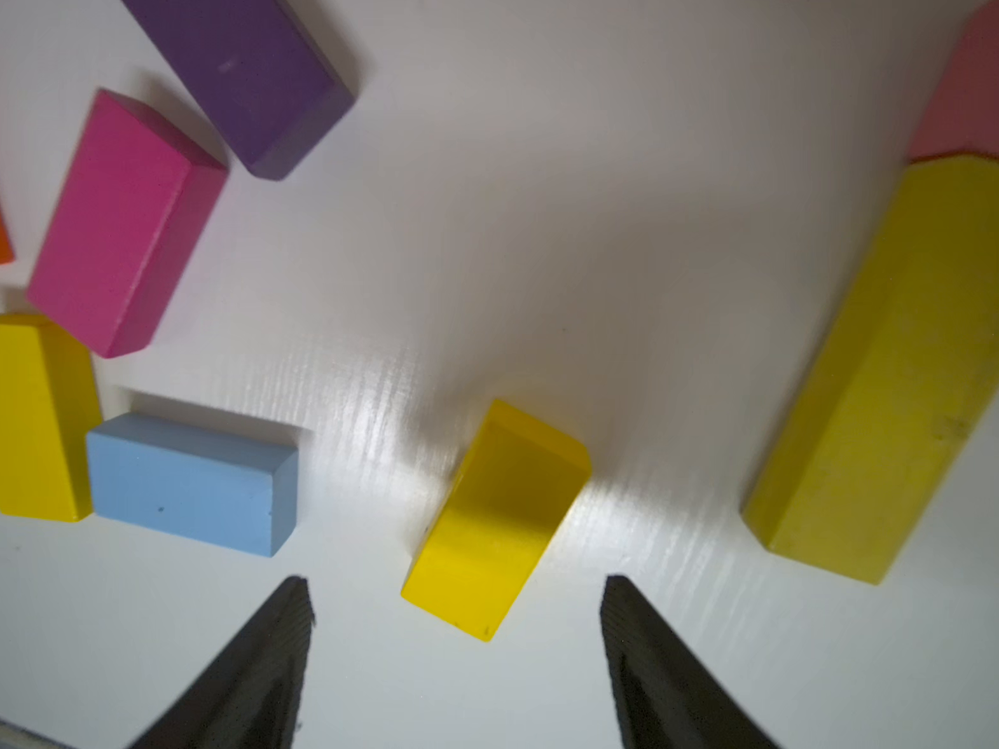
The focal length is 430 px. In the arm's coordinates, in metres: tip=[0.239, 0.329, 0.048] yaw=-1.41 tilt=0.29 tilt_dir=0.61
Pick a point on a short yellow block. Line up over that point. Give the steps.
Short yellow block: pixel (495, 517)
Going straight down, the gripper lands at: (460, 538)
Gap right in the image ≈ 0.010 m
Gap up in the image ≈ 0.007 m
Image right, in the arm's axes = (cos(yaw), sin(yaw)) = (cos(-1.41), sin(-1.41)) = (0.160, -0.987)
Image up, in the arm's axes = (-sin(yaw), cos(yaw)) = (0.987, 0.160)
Move = gap right × image right + gap up × image up = 0.010 × (0.160, -0.987) + 0.007 × (0.987, 0.160) = (0.009, -0.009) m
Target = tip + move = (0.239, 0.329) + (0.009, -0.009) = (0.248, 0.320) m
Length of the move = √(0.009² + (-0.009)²) = 0.013 m
Lined up before moving (within 0.02 m)? 0.013 < 0.02, so yes
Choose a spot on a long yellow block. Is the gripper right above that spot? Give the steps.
Long yellow block: pixel (903, 365)
Going straight down, the gripper lands at: (460, 538)
Gap right in the image ≈ 0.102 m
Gap up in the image ≈ 0.050 m
Image right, in the arm's axes = (cos(yaw), sin(yaw)) = (cos(-1.41), sin(-1.41)) = (0.160, -0.987)
Image up, in the arm's axes = (-sin(yaw), cos(yaw)) = (0.987, 0.160)
Move = gap right × image right + gap up × image up = 0.102 × (0.160, -0.987) + 0.050 × (0.987, 0.160) = (0.066, -0.093) m
Target = tip + move = (0.239, 0.329) + (0.066, -0.093) = (0.305, 0.236) m
Length of the move = √(0.066² + (-0.093)²) = 0.114 m
Lined up (within 0.02 m)? 0.114 ≥ 0.02, so no
